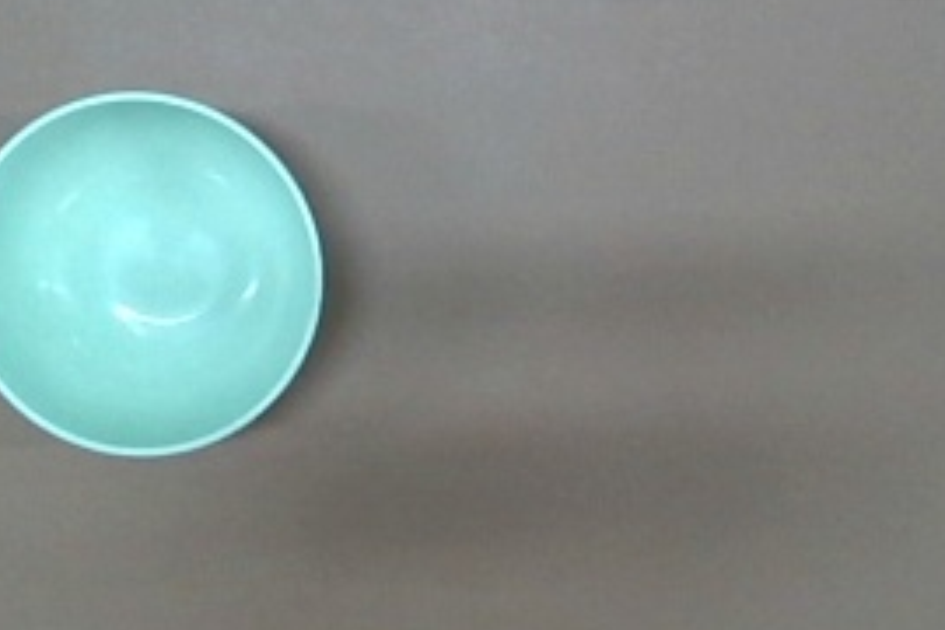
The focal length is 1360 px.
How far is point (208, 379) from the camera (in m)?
0.538
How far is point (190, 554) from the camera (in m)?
0.563
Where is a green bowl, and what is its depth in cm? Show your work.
Pixel: (141, 250)
Edge pixels: (138, 92), (138, 453)
Span in pixels = 453 − 92 = 361 px
Physical span ≈ 13.8 cm
Depth = focal length × physical span / span in pixels = 1360 × 13.8 / 361 = 52.0 cm
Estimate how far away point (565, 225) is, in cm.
54.9
